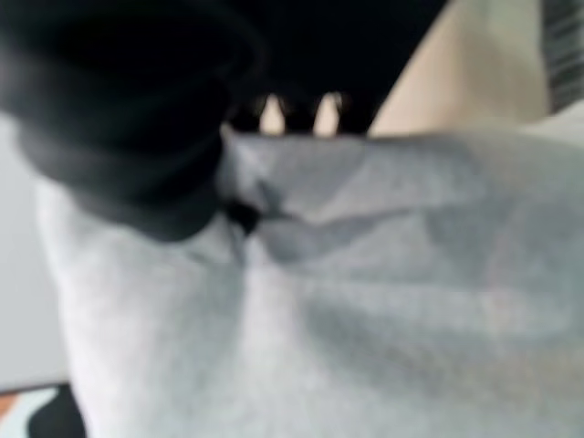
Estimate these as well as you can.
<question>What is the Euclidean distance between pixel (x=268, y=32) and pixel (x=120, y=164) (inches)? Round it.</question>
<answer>About 2 inches apart.</answer>
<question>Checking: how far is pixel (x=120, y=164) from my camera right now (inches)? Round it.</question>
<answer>Its depth is about 3 inches.</answer>
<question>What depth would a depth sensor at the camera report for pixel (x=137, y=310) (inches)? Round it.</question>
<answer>I'd say 4 inches.</answer>
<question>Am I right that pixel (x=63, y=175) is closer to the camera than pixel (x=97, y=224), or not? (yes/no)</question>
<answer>Yes</answer>
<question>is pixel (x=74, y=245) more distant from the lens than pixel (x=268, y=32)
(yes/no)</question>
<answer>Yes</answer>
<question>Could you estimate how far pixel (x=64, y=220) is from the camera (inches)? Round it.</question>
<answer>Looks like 4 inches.</answer>
